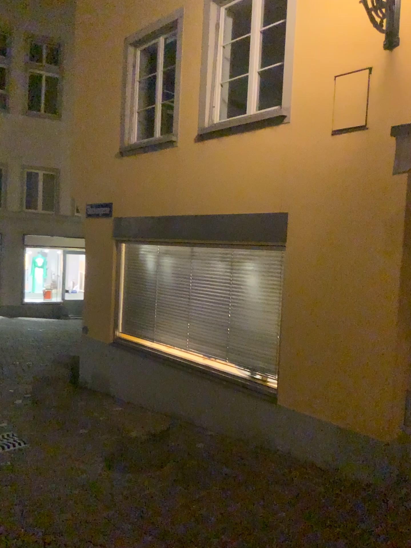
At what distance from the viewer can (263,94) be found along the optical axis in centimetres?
464

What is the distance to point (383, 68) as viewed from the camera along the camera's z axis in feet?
11.9

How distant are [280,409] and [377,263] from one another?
1.68m

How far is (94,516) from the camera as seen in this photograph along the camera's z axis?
10.8 feet

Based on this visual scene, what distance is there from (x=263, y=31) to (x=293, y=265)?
8.02 feet

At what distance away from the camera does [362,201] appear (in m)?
3.76

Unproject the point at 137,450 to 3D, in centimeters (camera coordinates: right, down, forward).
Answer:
(-64, 165, 429)

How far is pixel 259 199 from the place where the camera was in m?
4.61

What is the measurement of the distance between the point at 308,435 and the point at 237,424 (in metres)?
0.89

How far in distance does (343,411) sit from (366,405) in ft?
0.77

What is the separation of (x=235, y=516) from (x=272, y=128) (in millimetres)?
3421

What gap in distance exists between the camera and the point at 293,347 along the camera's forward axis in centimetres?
429

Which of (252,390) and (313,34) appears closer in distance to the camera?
(313,34)

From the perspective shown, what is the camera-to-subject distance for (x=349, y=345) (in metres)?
3.88

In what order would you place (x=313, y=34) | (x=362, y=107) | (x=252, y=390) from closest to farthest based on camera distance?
(x=362, y=107)
(x=313, y=34)
(x=252, y=390)

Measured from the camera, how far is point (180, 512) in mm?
3330

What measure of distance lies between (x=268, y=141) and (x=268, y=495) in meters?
3.19

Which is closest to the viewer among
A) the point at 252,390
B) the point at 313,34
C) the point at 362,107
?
the point at 362,107

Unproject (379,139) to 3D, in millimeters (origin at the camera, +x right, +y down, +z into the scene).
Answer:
(1398, -1082, 3659)

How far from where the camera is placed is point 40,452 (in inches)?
173

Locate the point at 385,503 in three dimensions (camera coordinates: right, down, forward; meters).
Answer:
(1.35, 1.72, 3.44)
